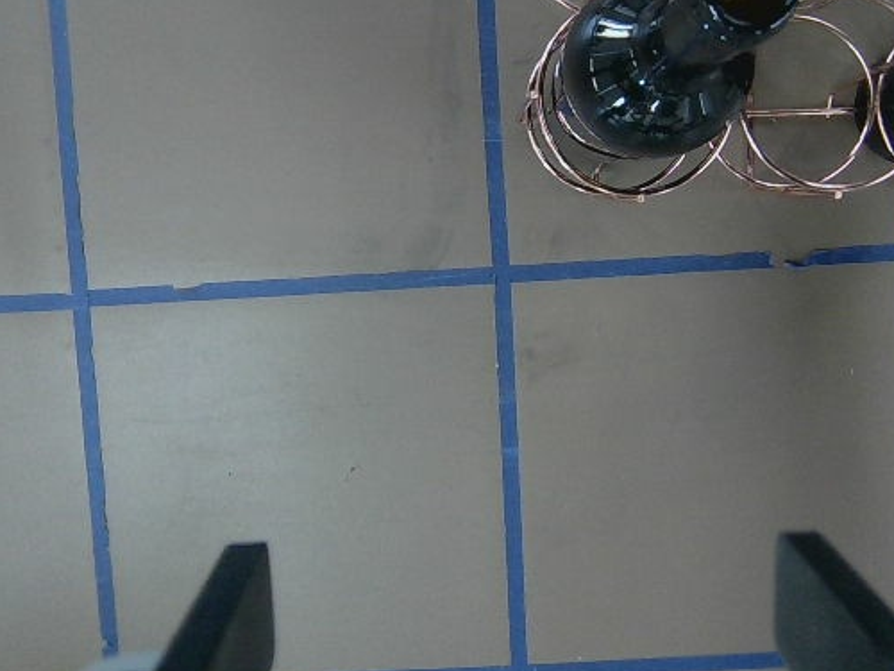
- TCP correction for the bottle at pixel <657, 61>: Right 54 millimeters; up 110 millimeters
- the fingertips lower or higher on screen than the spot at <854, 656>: Higher
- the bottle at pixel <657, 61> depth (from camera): 275 millimeters
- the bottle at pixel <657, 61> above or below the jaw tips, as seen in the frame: Above
